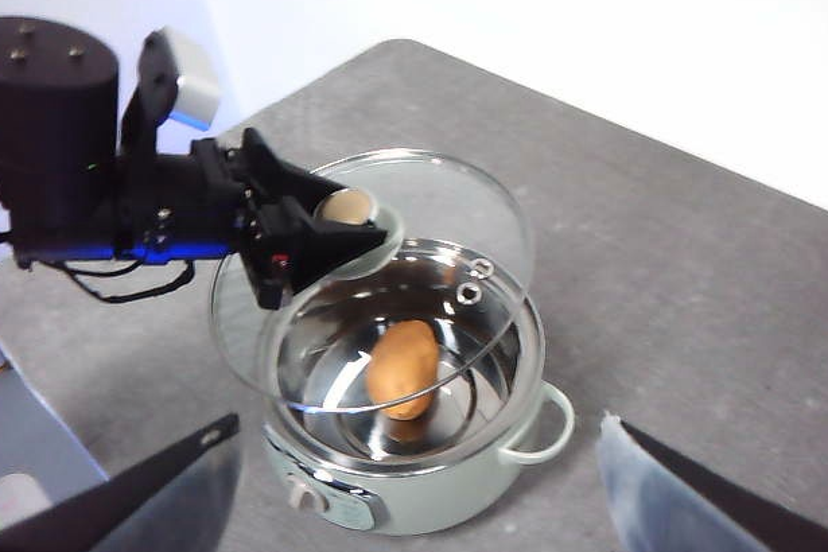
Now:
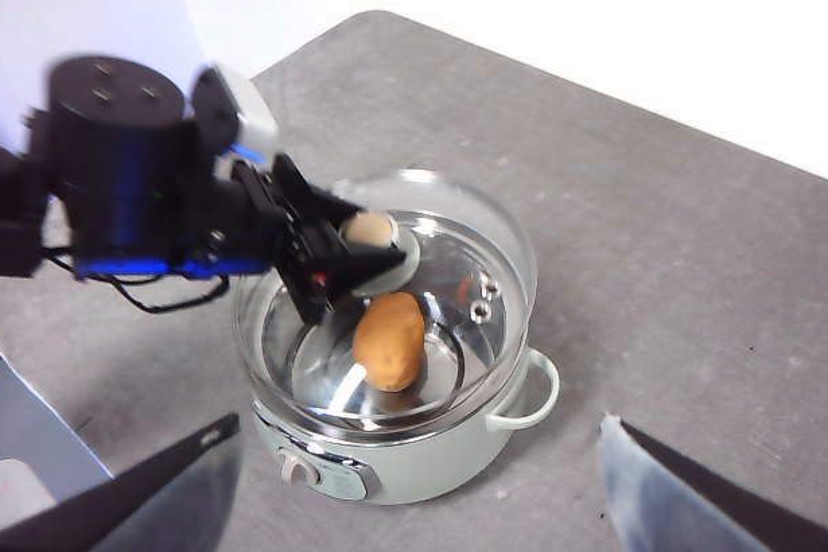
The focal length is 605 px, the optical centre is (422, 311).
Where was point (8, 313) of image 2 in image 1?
[26, 325]
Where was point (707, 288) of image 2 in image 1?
[724, 325]
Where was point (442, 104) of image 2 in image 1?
[461, 132]
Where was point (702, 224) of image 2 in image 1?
[720, 260]
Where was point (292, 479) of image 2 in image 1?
[300, 506]
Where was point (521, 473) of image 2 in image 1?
[531, 507]
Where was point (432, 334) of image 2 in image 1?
[446, 362]
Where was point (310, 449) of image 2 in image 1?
[318, 476]
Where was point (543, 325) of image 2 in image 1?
[557, 357]
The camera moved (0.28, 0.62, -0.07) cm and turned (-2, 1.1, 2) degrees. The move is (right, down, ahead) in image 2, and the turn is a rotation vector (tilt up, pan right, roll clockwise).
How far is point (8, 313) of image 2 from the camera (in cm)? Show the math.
Match in image 1: (26, 325)
Lens distortion: small
Without the rotation = (26, 325) rotated by (2, -1.1, -2) degrees = (10, 318)
Shift in y = 318 - 313 = 5 px, too small to triangulate
Depth by eye ≈ 69.5 cm
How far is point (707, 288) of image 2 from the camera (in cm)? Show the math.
Match in image 1: (724, 325)
Lens distortion: small
Without the rotation = (724, 325) rotated by (2, -1.1, -2) degrees = (710, 294)
Shift in y = 294 - 288 = 6 px, too small to triangulate
Depth by eye ≈ 65.4 cm
